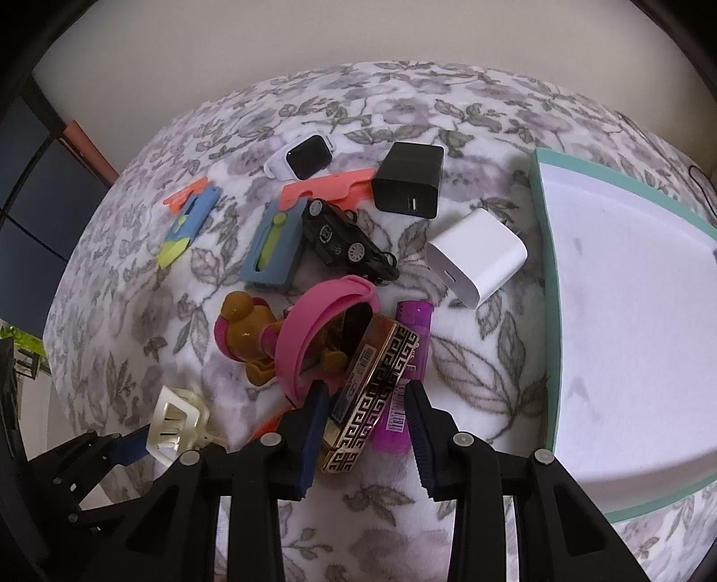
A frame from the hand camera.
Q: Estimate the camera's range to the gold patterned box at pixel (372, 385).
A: 117 millimetres.
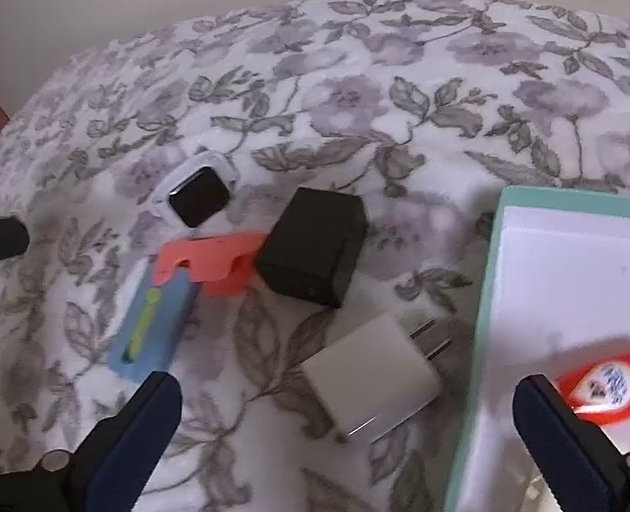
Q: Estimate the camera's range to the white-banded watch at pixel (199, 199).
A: 245 millimetres.
